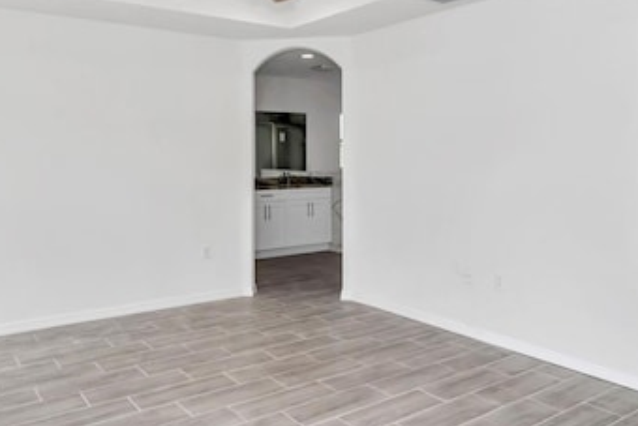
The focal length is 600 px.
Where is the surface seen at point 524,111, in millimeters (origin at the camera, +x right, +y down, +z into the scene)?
(1406, -708, 4206)

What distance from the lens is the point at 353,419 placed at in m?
3.18

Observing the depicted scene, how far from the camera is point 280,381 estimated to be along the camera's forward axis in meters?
3.68

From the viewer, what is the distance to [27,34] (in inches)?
173

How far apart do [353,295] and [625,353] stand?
2475mm

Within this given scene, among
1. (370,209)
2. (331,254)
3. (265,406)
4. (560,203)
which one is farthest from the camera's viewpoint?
(331,254)

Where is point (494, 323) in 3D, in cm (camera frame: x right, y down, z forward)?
(126, 79, 451)

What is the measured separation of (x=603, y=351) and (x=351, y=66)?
10.2 feet

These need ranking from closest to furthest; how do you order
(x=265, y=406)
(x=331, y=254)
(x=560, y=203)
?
(x=265, y=406) < (x=560, y=203) < (x=331, y=254)

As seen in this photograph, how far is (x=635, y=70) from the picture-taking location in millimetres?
3595

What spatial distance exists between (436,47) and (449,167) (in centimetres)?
96

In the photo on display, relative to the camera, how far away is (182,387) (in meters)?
3.57

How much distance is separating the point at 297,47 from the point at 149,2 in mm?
1741

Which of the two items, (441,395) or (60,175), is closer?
(441,395)

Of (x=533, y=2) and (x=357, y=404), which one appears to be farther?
(x=533, y=2)

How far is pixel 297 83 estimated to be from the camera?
8.76 meters

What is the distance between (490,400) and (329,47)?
11.1 feet

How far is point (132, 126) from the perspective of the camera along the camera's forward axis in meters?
5.01

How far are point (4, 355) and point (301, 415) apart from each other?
2.22 meters

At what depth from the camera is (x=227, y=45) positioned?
18.2 ft

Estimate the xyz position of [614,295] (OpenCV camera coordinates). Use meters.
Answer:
(1.78, 0.49, 3.81)

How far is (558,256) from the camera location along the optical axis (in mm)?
4086

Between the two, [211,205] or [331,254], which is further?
[331,254]
